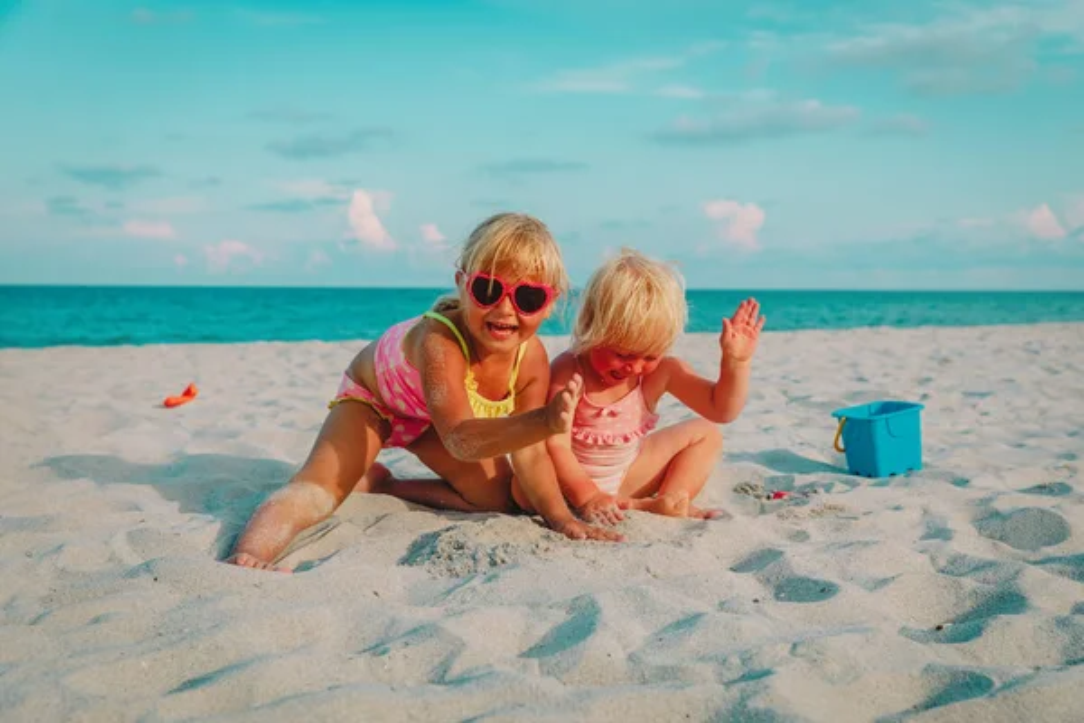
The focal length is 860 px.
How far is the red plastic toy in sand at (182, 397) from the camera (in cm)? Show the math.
Edge pixels: (163, 408), (197, 387)
Actual size ~ 28.7 cm
Size in the image = sqrt((197 - 163)**2 + (408 - 387)**2) = 40 px
Distance = focal length * actual size / size in the image = 860 * 28.7 / 40 = 617.0 cm
